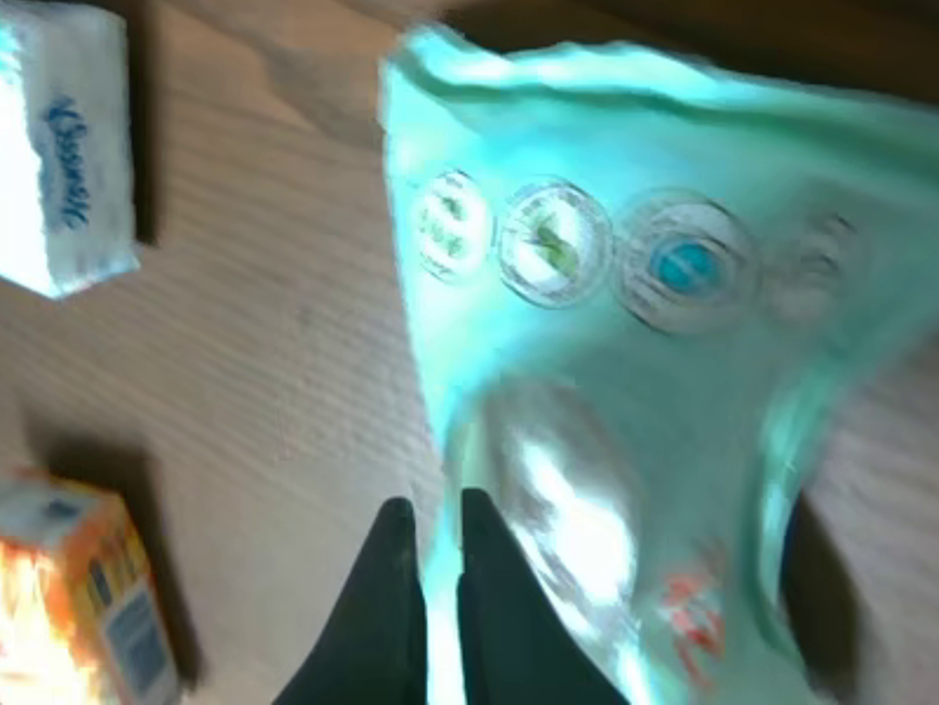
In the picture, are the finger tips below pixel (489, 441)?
Yes
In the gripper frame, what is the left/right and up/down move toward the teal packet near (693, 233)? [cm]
Right 3.4 centimetres and up 3.7 centimetres
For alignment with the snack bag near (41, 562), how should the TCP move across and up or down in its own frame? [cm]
Left 8.8 centimetres and down 6.3 centimetres
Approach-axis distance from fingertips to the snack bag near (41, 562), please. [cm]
6.1 centimetres
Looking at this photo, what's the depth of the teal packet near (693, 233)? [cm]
9.4 centimetres
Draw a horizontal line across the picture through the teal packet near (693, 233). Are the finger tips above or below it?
Below
